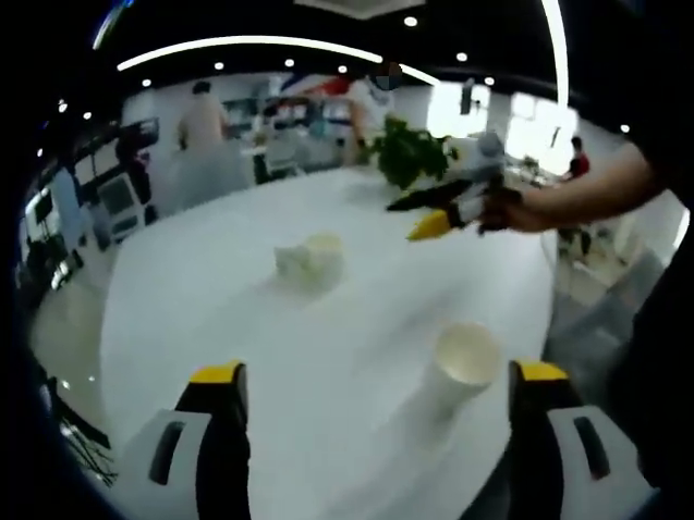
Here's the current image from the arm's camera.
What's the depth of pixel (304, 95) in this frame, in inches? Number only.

167

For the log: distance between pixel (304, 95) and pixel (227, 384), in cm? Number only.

572

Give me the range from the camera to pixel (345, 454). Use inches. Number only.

7

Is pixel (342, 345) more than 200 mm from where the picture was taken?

yes

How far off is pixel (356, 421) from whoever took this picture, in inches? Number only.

9

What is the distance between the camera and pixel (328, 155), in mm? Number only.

2847

